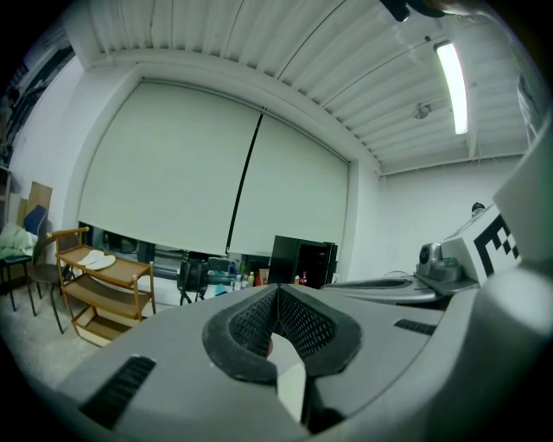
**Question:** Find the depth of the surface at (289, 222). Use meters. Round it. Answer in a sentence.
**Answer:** The picture puts the surface at (289, 222) at a depth of 1.5 m.

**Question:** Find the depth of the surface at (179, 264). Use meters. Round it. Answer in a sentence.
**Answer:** The picture puts the surface at (179, 264) at a depth of 1.4 m.

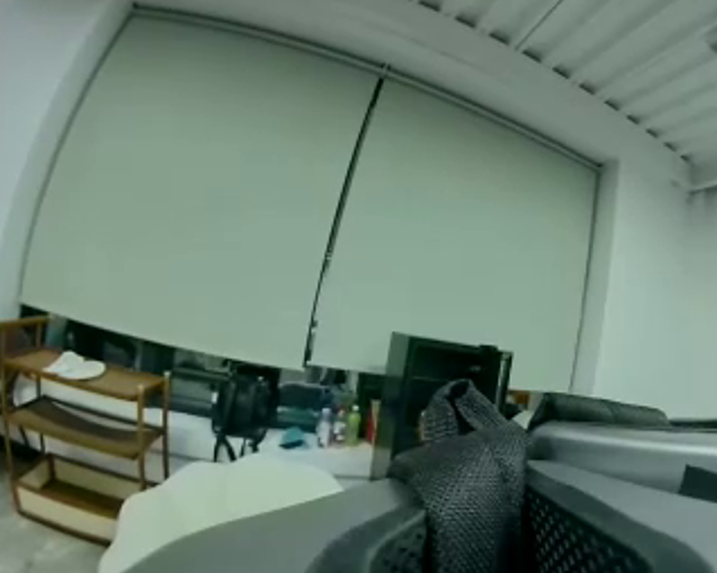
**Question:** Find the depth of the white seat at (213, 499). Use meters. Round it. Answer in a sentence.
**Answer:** The picture puts the white seat at (213, 499) at a depth of 1.0 m.

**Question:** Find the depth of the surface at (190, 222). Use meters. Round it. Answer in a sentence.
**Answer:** The picture puts the surface at (190, 222) at a depth of 1.8 m.

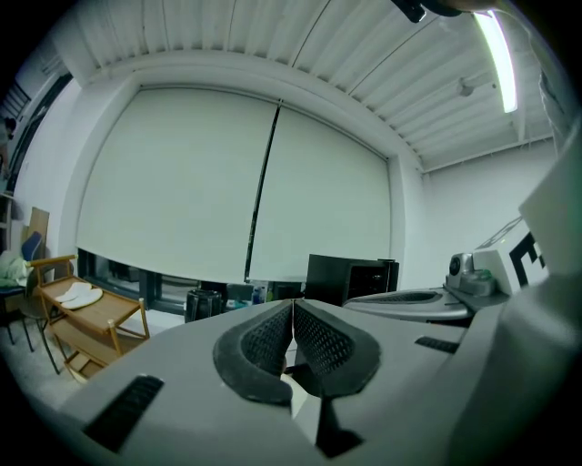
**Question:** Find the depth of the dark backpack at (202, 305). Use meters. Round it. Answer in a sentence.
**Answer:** The picture puts the dark backpack at (202, 305) at a depth of 0.7 m.

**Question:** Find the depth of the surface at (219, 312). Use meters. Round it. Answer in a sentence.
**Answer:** The picture puts the surface at (219, 312) at a depth of 0.8 m.

